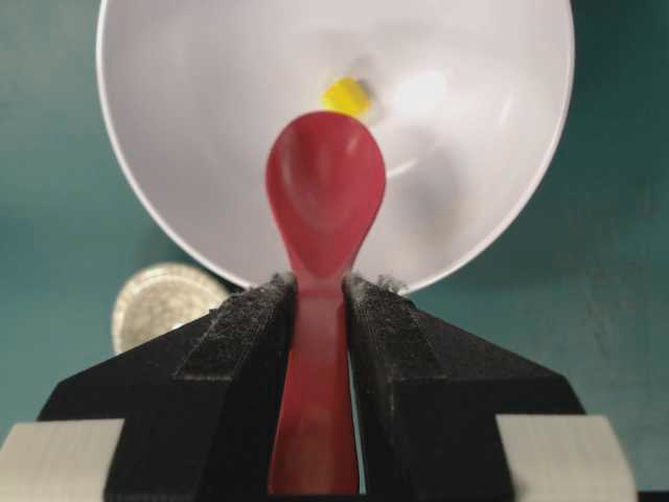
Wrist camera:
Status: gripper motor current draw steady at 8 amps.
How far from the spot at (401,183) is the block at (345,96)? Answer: around 37 mm
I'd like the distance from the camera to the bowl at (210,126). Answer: around 249 mm
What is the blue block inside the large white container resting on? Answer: The block is yellow, not blue; it rests on the container's inner surface.
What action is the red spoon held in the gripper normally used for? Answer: Scooping
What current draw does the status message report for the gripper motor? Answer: 8 amps
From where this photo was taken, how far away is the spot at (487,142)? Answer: around 232 mm
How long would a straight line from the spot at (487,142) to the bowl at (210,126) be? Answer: around 100 mm
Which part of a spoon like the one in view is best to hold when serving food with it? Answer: Handle
